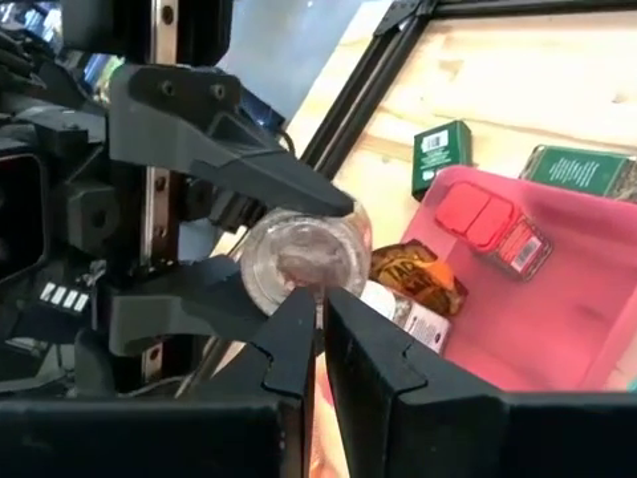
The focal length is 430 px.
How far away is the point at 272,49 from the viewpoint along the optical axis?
9.994ft

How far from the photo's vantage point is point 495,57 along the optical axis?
1.700 ft

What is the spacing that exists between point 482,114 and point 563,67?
86 mm

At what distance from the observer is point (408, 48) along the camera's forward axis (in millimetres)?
624

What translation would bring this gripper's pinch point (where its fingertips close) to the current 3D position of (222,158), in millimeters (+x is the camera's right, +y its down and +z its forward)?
(-31, -42, 20)

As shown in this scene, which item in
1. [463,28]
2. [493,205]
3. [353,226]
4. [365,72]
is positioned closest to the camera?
[353,226]

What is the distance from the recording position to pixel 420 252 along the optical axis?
0.359 m

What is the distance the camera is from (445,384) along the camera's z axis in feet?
0.205

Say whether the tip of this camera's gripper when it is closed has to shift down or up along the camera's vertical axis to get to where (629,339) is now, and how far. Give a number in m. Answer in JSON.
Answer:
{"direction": "down", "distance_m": 0.055}

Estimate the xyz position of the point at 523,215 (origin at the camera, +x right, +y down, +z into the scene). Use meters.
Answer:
(0.162, -0.019, 0.356)

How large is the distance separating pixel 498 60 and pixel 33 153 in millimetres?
515

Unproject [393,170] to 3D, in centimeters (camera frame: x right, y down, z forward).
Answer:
(9.4, -8.7, 55.9)

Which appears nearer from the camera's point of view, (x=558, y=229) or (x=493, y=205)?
(x=493, y=205)

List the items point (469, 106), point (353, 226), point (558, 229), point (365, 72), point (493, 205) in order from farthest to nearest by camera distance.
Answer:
point (365, 72), point (469, 106), point (558, 229), point (493, 205), point (353, 226)

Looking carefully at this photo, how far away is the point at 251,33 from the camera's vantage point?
3464 mm

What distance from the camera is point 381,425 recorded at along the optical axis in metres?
0.066

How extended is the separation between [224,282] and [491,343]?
305 millimetres

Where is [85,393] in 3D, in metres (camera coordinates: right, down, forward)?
(-0.097, 0.064, 0.172)

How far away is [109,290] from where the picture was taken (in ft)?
0.513

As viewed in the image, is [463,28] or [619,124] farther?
[463,28]

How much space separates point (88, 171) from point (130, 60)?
42mm

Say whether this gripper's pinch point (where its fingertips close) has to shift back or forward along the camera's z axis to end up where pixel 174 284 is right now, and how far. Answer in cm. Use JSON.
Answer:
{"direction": "forward", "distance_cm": 5.3}

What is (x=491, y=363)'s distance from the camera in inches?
15.32

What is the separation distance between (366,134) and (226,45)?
0.469m

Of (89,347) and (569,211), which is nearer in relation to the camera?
(89,347)

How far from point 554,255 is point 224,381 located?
392 mm

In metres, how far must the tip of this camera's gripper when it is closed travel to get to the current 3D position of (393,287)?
0.276
